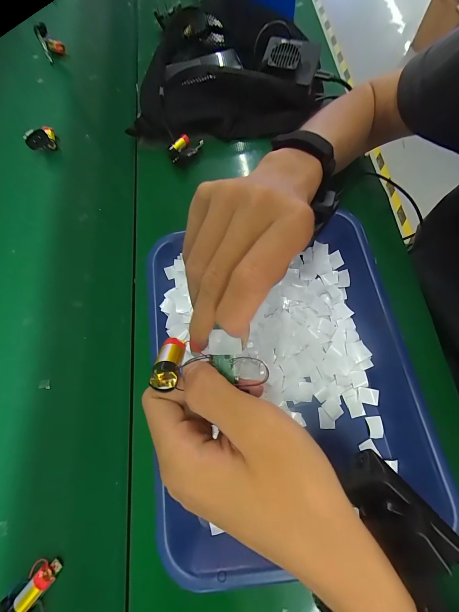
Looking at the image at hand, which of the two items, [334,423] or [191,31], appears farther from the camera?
[191,31]

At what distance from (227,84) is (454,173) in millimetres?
469

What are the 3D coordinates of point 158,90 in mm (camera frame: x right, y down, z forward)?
(-100, -306, 366)

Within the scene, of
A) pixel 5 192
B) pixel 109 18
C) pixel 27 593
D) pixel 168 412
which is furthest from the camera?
pixel 109 18

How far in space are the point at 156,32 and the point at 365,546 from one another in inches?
30.88

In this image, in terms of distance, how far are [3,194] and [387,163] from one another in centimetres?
71.2

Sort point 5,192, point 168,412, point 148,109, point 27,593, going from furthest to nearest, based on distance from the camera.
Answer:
point 5,192 > point 148,109 > point 27,593 > point 168,412

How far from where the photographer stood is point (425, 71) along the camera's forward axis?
0.749ft

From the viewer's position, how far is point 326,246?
1.055 ft

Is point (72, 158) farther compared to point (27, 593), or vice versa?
point (72, 158)

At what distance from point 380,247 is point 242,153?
264 millimetres

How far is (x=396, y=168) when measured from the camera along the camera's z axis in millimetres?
514

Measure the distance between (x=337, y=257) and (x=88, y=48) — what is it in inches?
25.04

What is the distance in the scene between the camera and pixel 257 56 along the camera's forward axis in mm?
389

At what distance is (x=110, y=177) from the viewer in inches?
20.13

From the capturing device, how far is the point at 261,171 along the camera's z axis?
190mm

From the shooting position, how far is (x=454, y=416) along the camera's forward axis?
0.283 meters

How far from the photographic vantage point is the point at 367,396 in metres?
0.264

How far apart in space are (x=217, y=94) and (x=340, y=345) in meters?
0.382

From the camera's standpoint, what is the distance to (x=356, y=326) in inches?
11.28

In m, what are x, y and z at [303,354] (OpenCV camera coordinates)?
(0.080, 0.053, 0.280)

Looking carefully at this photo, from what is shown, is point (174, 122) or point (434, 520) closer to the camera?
point (434, 520)

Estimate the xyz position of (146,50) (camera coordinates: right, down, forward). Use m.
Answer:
(-0.182, -0.562, 0.566)
